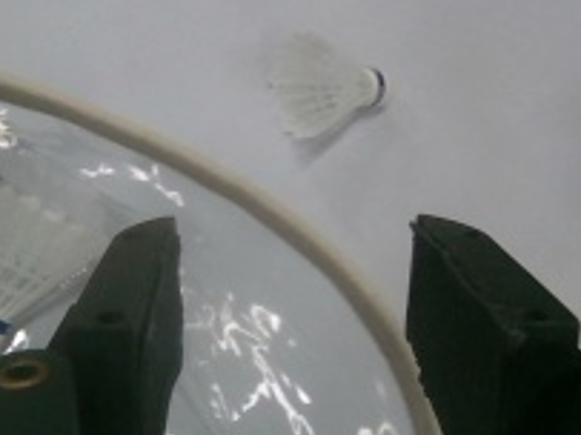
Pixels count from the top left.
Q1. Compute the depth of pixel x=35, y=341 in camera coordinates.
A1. Approximately 29 cm.

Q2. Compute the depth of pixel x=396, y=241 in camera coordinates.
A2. Approximately 40 cm.

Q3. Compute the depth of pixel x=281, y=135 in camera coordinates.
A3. Approximately 40 cm.

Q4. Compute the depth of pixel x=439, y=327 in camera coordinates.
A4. Approximately 9 cm.

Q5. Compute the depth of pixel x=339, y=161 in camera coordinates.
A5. Approximately 41 cm.

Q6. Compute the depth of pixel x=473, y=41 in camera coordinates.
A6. Approximately 50 cm.

